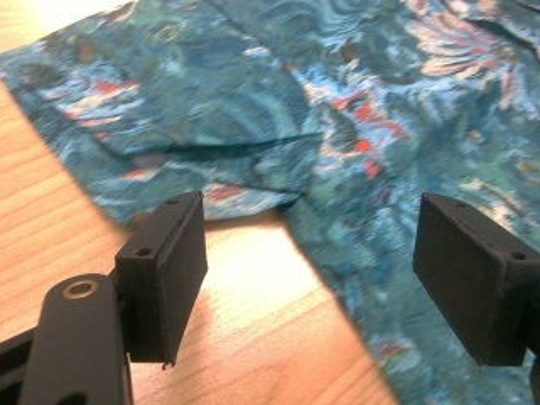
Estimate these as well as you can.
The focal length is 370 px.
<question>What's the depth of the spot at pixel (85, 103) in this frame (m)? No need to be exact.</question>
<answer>About 0.16 meters from the camera.</answer>
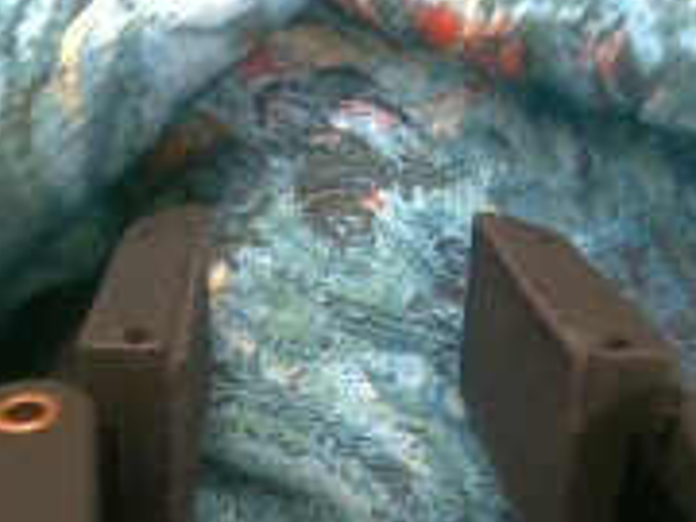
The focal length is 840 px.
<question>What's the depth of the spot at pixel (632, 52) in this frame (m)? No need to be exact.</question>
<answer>About 0.12 meters from the camera.</answer>
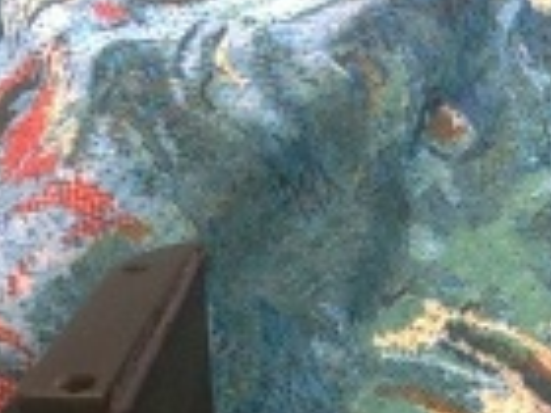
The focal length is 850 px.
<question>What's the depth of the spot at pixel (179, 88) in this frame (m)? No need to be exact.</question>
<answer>About 0.14 meters from the camera.</answer>
